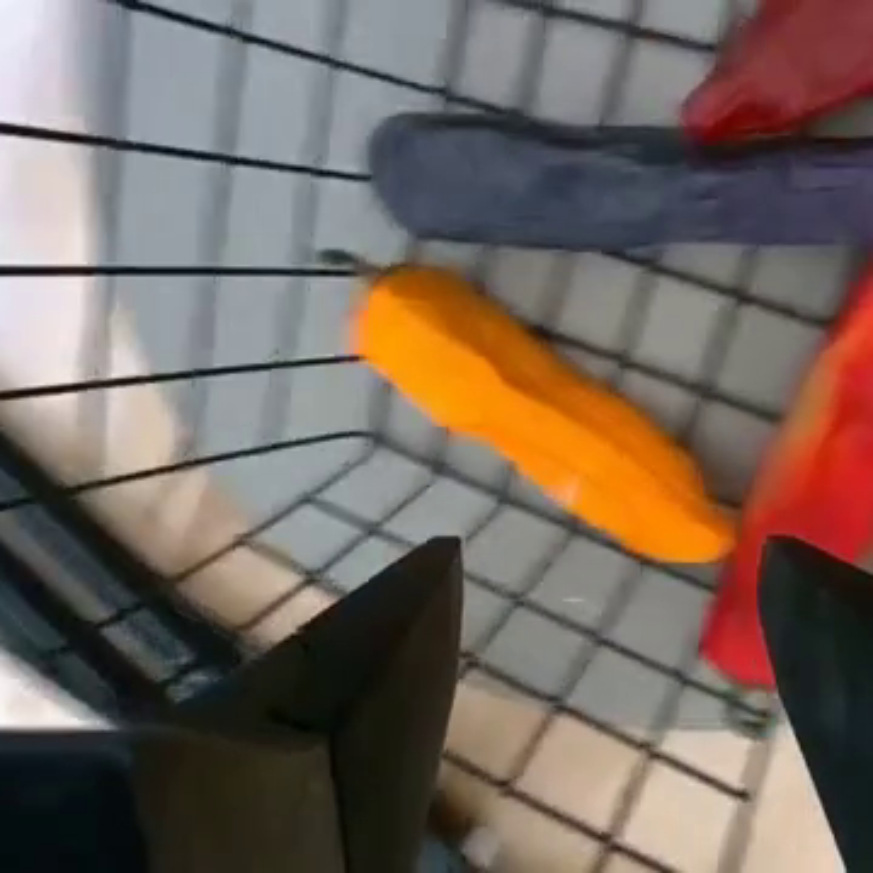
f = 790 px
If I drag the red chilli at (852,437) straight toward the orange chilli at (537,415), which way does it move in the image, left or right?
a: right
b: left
b
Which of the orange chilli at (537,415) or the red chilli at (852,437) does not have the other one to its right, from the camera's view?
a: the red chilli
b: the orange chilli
a
